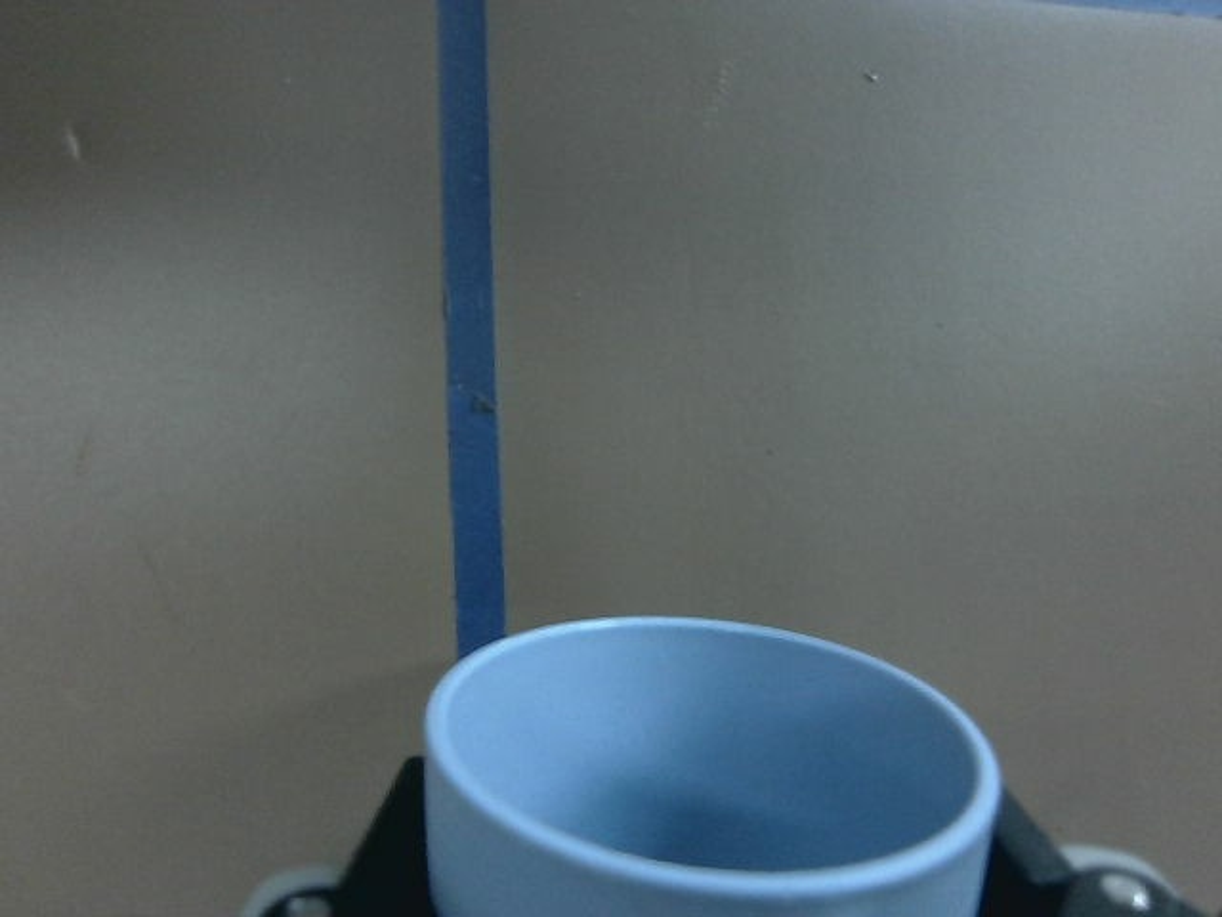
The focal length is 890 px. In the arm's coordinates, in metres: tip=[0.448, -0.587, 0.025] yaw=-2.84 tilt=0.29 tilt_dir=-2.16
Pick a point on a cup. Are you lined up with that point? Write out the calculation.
Cup: pixel (631, 765)
Where the gripper would land: (681, 780)
Offset right in the picture ≈ -0.009 m
Offset up in the picture ≈ 0.004 m
Picture right, in the arm's axes = (cos(yaw), sin(yaw)) = (cos(-2.84), sin(-2.84)) = (-0.955, -0.297)
Picture up, in the arm's axes = (-sin(yaw), cos(yaw)) = (0.297, -0.955)
Move = offset right · picture right + offset up · picture up = -0.009 · (-0.955, -0.297) + 0.004 · (0.297, -0.955) = (0.010, -0.001) m
New position = tip + move = (0.448, -0.587) + (0.010, -0.001) = (0.458, -0.588) m
Distance to move = √(0.010² + (-0.001)²) = 0.010 m
Lined up (within 0.02 m)? 0.010 < 0.02, so yes
